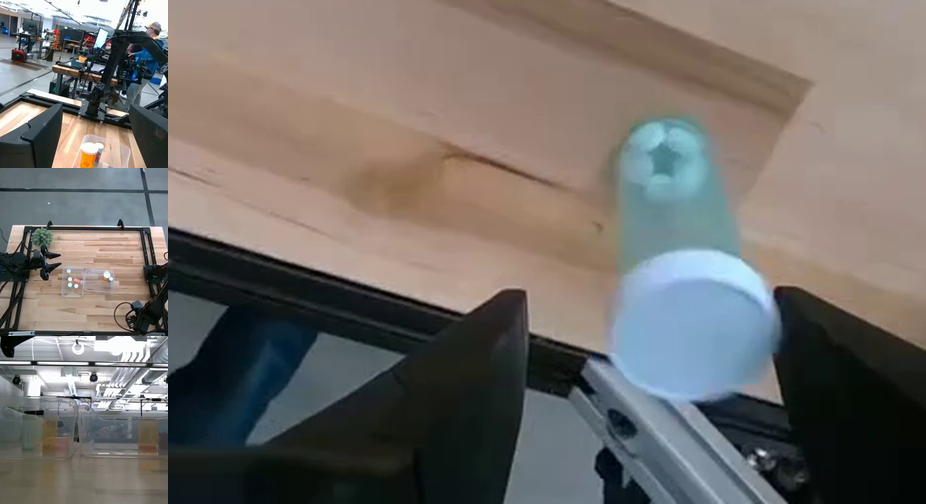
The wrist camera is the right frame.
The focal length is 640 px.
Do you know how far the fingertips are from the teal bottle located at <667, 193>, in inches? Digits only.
1
